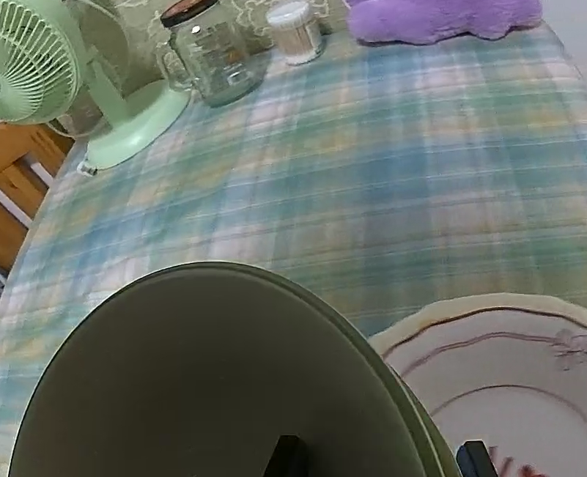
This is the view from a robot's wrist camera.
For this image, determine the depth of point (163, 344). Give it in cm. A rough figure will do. 11 cm
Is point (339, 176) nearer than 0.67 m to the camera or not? Yes
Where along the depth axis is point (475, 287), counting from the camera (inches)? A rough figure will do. 11 in
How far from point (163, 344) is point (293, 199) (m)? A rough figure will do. 0.28 m
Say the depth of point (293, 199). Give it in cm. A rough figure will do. 39 cm
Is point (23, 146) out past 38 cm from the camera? Yes
